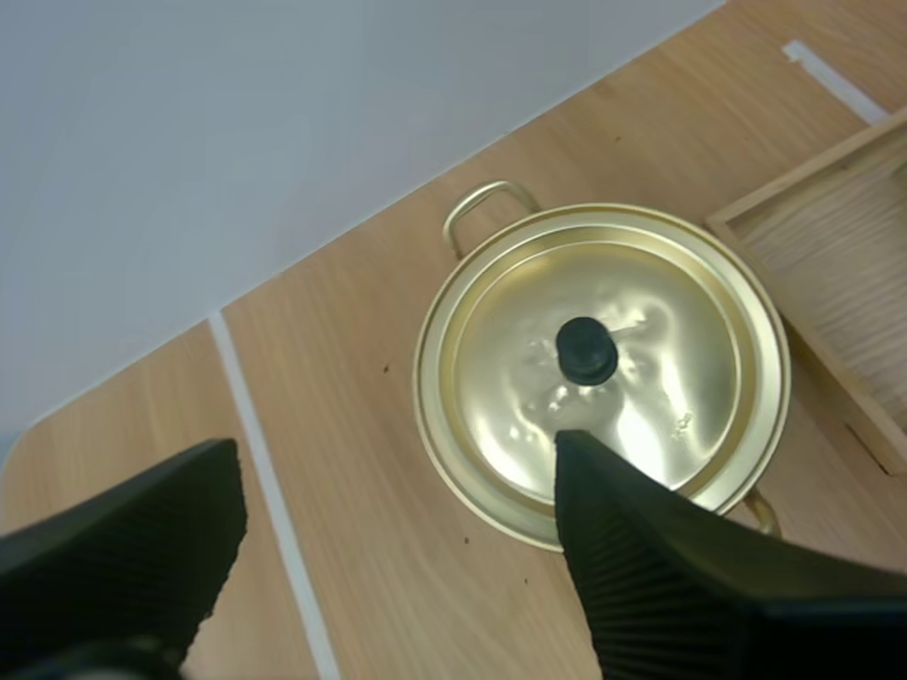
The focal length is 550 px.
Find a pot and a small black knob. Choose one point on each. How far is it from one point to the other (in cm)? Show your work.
Pot: at (685, 378), depth ≈ 24.4 cm
Small black knob: at (587, 350), depth ≈ 23.1 cm
Difference in the image plane ≈ 4.8 cm
Depth difference = 24.4 − 23.1 = 1.3 cm
Distance = √(difference in the image plane² + depth difference²) = √(4.8² + 1.3²) = 5.0 cm
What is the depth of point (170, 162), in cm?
30.5
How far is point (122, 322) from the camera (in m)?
0.393
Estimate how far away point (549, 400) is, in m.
0.253
